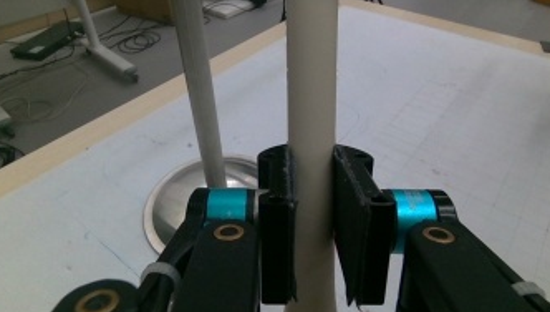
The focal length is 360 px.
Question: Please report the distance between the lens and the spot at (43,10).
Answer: 1.691m.

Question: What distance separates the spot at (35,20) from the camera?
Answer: 2.125m.

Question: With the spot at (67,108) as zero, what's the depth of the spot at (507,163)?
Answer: -1.204m.

